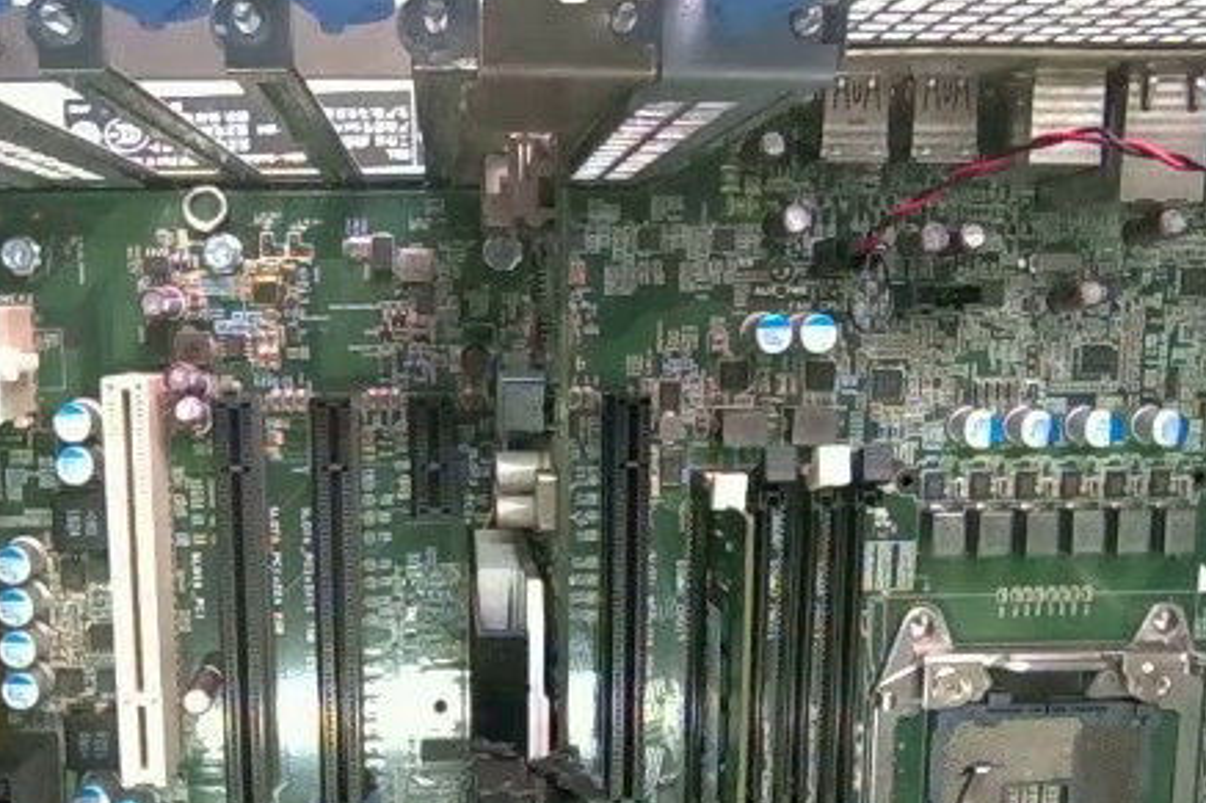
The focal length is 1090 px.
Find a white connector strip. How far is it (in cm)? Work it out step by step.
Position in the image: (133, 407)
Endpoints: (131, 373), (152, 784)
Size in pixels = √((152 − 131)² + (784 − 373)²) = 412 px
Actual size ≈ 8.6 cm
Depth = focal length × actual size ÷ size in pixels = 1090 × 8.6 ÷ 412 = 22.8 cm
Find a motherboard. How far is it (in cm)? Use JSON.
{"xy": [826, 517], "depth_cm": 23.4}
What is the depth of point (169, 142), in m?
0.172
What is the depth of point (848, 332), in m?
0.232
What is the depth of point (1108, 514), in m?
0.236
